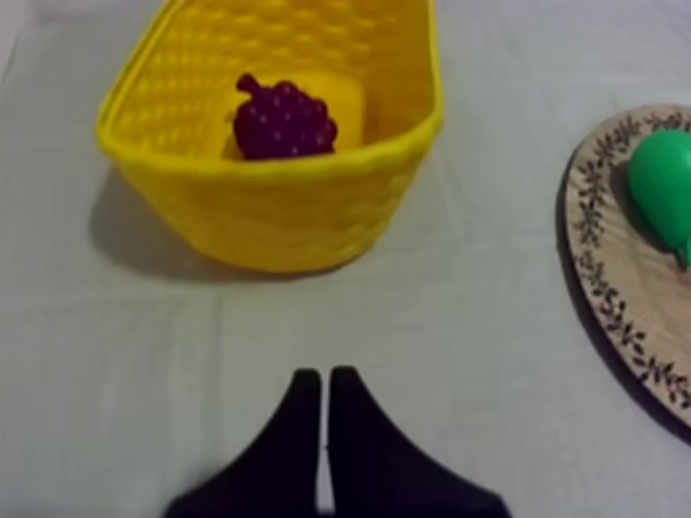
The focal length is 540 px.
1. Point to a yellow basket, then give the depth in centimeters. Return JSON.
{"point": [275, 207], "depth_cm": 26.8}
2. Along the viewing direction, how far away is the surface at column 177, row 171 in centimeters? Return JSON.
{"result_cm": 24.6}
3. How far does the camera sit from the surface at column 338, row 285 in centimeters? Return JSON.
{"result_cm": 33.9}
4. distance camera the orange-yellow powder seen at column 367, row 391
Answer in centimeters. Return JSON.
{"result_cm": null}
